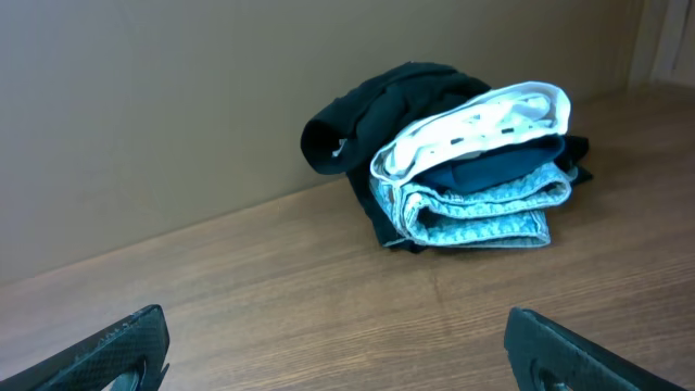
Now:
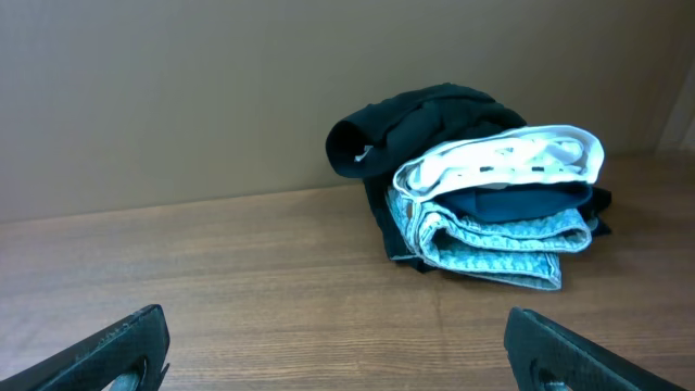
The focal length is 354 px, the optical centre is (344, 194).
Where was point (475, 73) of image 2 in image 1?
[434, 46]
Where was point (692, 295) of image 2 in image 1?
[676, 224]
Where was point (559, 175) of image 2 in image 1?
[530, 132]
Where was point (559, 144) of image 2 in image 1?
[525, 102]
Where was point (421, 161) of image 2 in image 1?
[394, 145]
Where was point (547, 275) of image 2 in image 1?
[535, 232]
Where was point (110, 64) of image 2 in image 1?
[74, 109]
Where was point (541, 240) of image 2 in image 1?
[523, 199]
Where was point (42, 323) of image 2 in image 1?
hidden
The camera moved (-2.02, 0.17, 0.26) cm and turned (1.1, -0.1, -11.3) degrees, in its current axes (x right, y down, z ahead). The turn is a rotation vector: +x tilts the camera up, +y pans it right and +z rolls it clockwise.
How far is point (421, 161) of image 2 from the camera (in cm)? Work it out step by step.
Match in image 1: (394, 145)
Lens distortion: small
Corrected for the turn = (394, 145) rotated by (-1.1, 0.1, 11.3) degrees = (402, 163)
Parallax in x = 402 − 421 = -19 px
Pixels from centre = 402 − 344 = 58 px
Depth = (focal length × move right − pixels from centre × move ahead) ÷ parallax = (354 × (-2.02) − 58 × 0.26) ÷ (-19) = (-715.08 − 15.08) ÷ (-19) = -730.16 ÷ (-19) = 38.4 cm
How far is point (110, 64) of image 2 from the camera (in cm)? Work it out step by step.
Match in image 1: (74, 109)
Lens distortion: small
Corrected for the turn = (74, 109) rotated by (-1.1, 0.1, 11.3) degrees = (98, 65)
Parallax in x = 98 − 110 = -12 px
Pixels from centre = 98 − 344 = -246 px
Depth = (focal length × move right − pixels from centre × move ahead) ÷ parallax = (354 × (-2.02) − (-246) × 0.26) ÷ (-12) = (-715.08 − (-63.96)) ÷ (-12) = -651.12 ÷ (-12) = 54.3 cm
